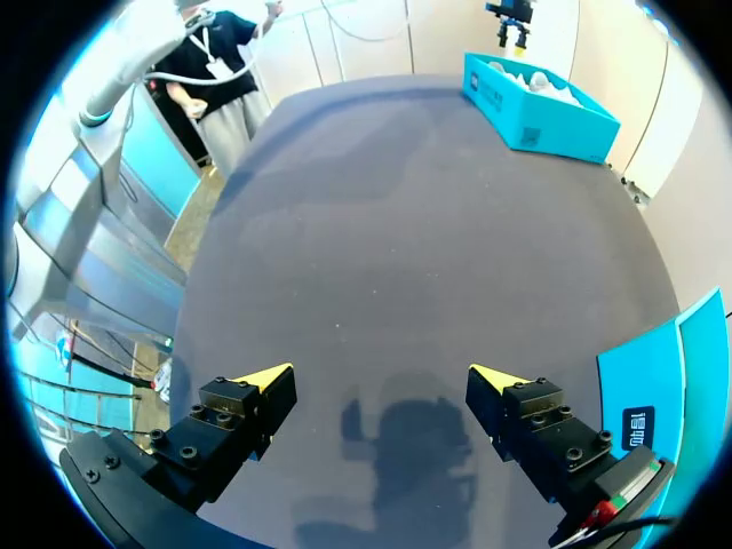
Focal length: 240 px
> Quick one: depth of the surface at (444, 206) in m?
Approximately 0.335 m
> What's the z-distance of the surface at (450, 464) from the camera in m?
Approximately 0.193 m
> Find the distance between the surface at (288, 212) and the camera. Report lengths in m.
Approximately 0.371 m
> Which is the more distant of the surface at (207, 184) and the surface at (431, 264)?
The surface at (207, 184)
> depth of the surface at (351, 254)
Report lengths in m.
Approximately 0.317 m
